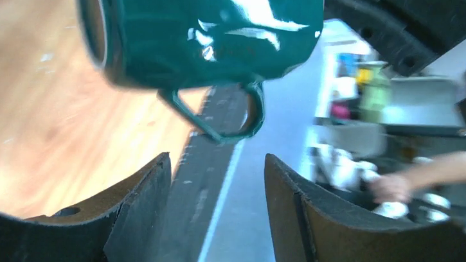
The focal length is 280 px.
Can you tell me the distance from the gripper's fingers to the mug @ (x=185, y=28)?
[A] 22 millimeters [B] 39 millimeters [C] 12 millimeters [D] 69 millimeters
D
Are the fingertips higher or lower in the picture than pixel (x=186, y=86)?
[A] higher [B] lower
B
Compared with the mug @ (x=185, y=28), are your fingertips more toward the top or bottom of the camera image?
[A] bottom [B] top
A
